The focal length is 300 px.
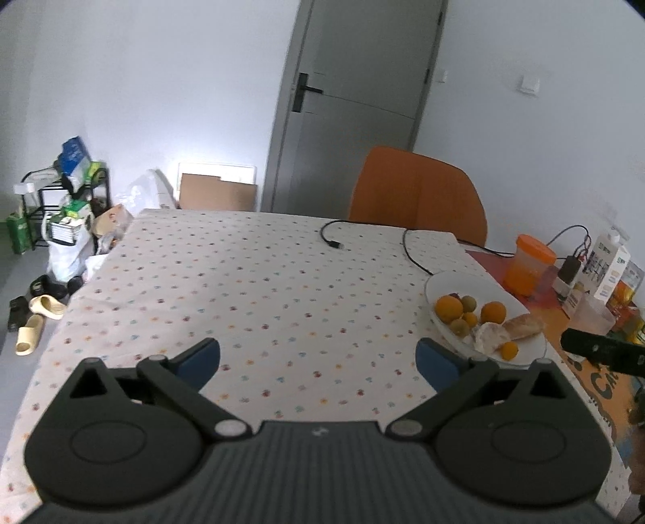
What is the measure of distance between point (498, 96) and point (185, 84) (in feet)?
5.290

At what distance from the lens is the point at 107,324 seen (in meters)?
0.265

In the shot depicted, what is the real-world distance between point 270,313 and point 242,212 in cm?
29.7

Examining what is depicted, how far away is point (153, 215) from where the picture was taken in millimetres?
495

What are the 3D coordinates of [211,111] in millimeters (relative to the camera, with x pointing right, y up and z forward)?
(-614, 884, 1438)

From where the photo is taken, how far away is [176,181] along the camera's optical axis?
62.30 inches

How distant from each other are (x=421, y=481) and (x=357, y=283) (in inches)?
15.67

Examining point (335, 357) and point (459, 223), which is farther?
point (459, 223)

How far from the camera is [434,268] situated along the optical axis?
1.743 feet

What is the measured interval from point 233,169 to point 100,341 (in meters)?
1.562

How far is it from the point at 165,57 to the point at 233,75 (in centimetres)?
43.1

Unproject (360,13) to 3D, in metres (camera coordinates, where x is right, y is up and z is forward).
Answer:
(0.229, 1.475, 1.243)

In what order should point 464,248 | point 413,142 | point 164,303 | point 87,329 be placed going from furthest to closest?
1. point 413,142
2. point 464,248
3. point 164,303
4. point 87,329

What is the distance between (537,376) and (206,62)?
181.4 cm

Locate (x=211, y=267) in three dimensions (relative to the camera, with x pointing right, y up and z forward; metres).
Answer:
(-0.151, 0.002, 0.400)

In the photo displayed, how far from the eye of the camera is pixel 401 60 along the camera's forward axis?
144.5cm

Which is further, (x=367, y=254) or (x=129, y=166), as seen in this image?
(x=129, y=166)

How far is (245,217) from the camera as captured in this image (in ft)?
1.825

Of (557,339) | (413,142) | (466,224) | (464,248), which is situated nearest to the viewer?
(557,339)

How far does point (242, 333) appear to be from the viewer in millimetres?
308

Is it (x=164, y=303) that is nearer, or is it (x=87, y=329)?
(x=87, y=329)

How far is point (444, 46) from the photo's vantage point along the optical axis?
4.412 ft

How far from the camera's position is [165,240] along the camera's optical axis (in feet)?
1.424
